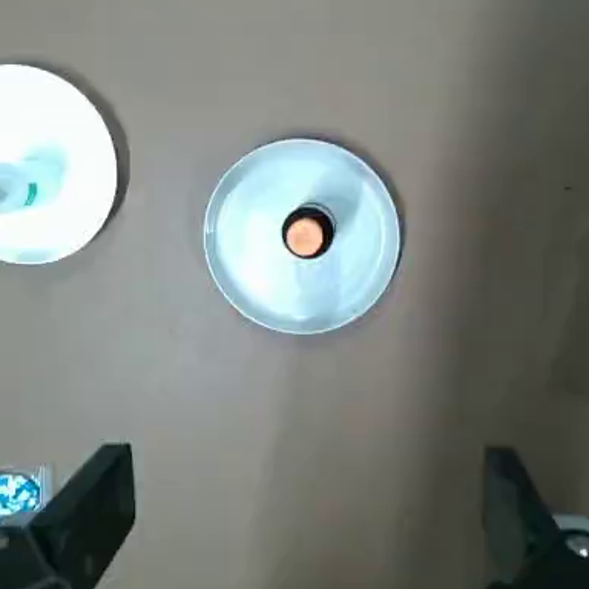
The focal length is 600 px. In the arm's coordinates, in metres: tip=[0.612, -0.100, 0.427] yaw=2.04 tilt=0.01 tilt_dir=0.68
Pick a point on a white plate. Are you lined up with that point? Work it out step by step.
White plate: at (287, 293)
Going straight down, the gripper lands at: (341, 254)
Error right in the image ≈ -0.053 m
Error up in the image ≈ -0.040 m
Image right, in the arm's axes = (cos(yaw), sin(yaw)) = (cos(2.04), sin(2.04)) = (-0.452, 0.892)
Image up, in the arm's axes = (-sin(yaw), cos(yaw)) = (-0.892, -0.452)
Move = error right * image right + error up * image up = -0.053 * (-0.452, 0.892) + (-0.040) * (-0.892, -0.452) = (0.060, -0.029) m
New position = tip + move = (0.612, -0.100) + (0.060, -0.029) = (0.672, -0.129) m
Length of the move = sqrt(0.060^2 + (-0.029)^2) = 0.067 m
Lined up (within 0.02 m)? 0.067 >= 0.02, so no
